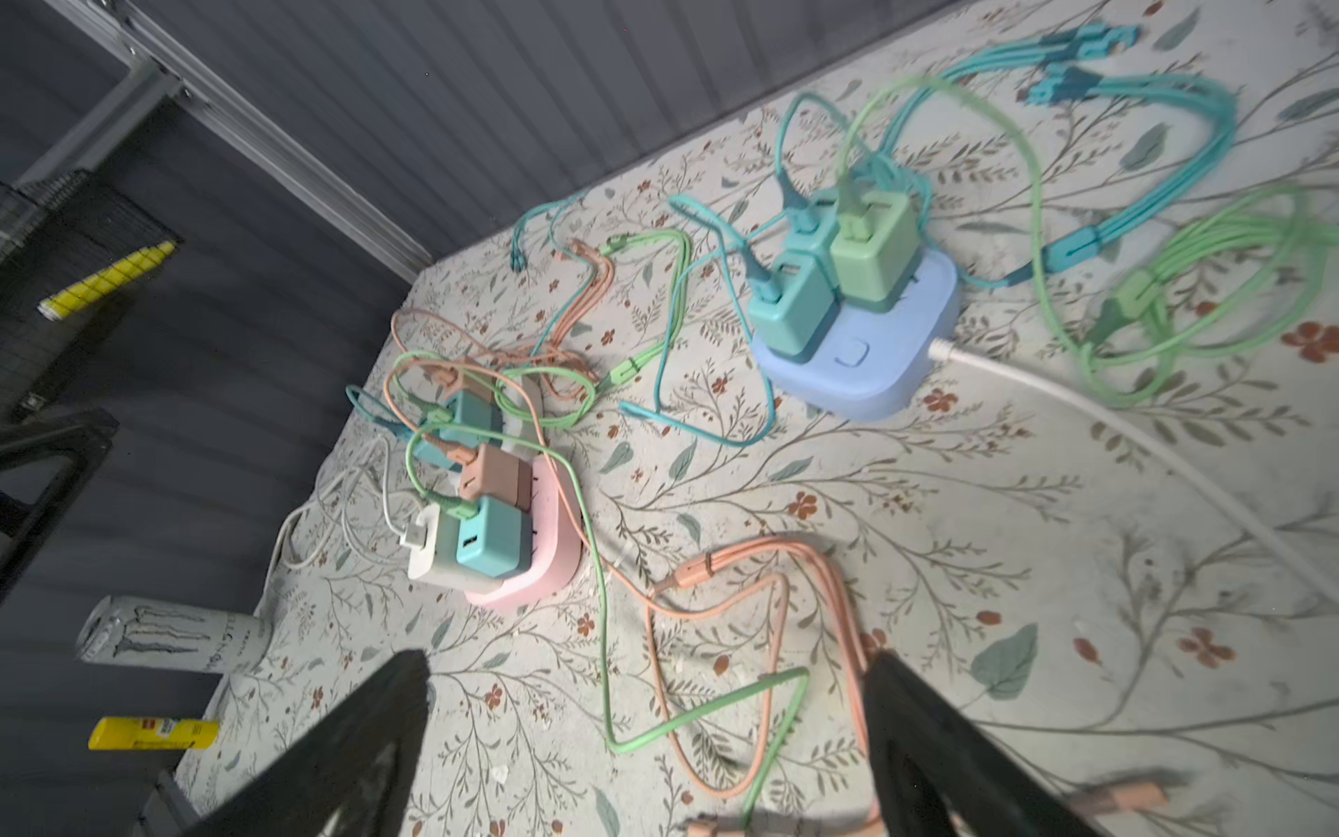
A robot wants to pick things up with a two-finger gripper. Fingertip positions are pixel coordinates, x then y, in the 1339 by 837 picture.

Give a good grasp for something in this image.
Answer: [[691, 692], [704, 758]]

